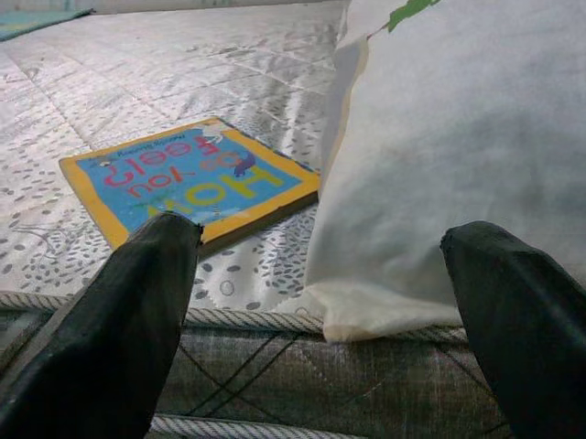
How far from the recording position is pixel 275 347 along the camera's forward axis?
0.625 ft

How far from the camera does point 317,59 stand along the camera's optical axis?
2.104 ft

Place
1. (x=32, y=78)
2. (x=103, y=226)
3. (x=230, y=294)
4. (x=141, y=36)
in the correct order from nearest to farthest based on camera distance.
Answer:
1. (x=230, y=294)
2. (x=103, y=226)
3. (x=32, y=78)
4. (x=141, y=36)

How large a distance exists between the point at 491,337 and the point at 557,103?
0.105m

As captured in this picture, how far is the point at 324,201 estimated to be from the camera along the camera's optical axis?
19.2cm

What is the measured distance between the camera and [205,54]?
73.1cm

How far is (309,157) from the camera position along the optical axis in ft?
1.144

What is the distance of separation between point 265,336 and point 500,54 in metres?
0.167

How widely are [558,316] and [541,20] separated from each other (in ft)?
0.460

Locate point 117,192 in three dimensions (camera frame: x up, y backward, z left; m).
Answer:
(0.021, -0.311, 0.145)

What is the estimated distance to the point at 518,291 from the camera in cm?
7.0

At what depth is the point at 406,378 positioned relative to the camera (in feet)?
0.579

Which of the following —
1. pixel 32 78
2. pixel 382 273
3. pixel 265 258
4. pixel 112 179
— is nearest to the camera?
pixel 382 273

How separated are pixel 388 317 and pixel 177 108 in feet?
1.351

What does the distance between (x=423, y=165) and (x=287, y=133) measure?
25.4 centimetres

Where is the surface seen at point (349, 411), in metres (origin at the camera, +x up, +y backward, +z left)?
(-0.098, -0.189, -0.029)

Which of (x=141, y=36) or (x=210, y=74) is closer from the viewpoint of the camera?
(x=210, y=74)

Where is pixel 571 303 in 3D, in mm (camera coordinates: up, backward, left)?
(-14, -63, -47)

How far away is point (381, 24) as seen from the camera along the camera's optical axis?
0.742ft

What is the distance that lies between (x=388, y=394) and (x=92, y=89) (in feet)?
2.007

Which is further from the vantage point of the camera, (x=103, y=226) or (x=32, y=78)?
(x=32, y=78)

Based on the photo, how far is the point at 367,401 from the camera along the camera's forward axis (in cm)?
18.4

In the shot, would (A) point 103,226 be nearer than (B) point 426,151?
No
